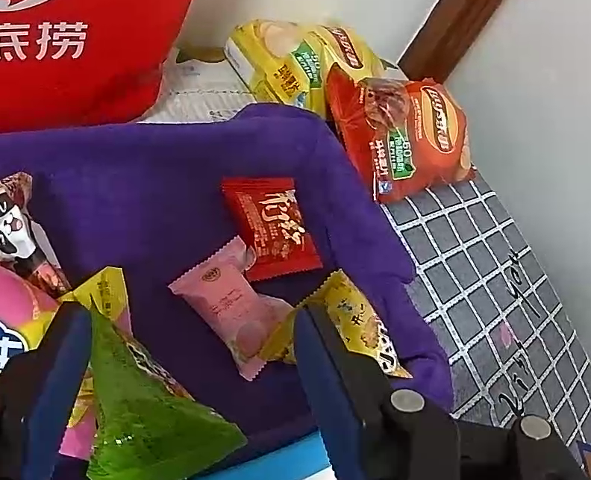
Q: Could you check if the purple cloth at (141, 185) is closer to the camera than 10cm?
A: No
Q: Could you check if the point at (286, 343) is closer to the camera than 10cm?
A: No
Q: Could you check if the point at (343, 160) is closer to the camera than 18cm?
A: No
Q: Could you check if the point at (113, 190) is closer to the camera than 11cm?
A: No
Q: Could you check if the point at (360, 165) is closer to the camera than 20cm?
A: No
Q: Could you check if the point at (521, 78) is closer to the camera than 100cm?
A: Yes
